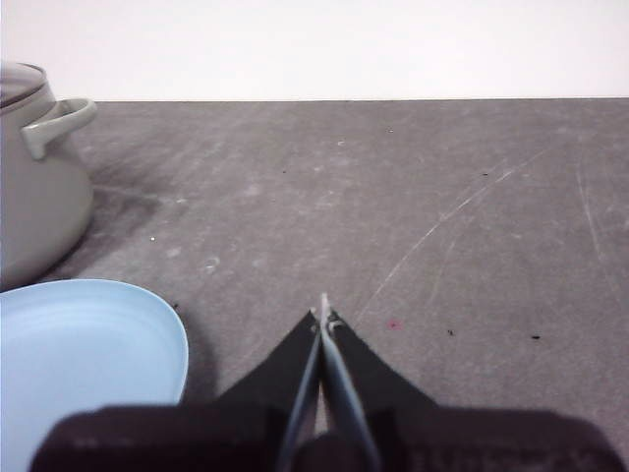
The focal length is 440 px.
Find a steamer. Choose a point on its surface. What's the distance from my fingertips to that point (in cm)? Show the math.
Where the fingertips would meet: at (322, 320), depth ≈ 13.4 cm
Steamer: at (34, 182), depth ≈ 32.7 cm
Forward = object depth − fingertip depth = 32.7 − 13.4 = 19.3 cm
Right of the fingertips ≈ -21.1 cm
Down from the fingertips ≈ -6.4 cm
Distance = √(forward² + right² + down²) = √(19.3² + (-21.1)² + (-6.4)²) = 29.3 cm
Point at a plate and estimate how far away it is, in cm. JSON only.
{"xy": [83, 360], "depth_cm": 28.1}
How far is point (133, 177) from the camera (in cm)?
52.9
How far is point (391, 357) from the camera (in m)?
0.279
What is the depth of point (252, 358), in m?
0.284
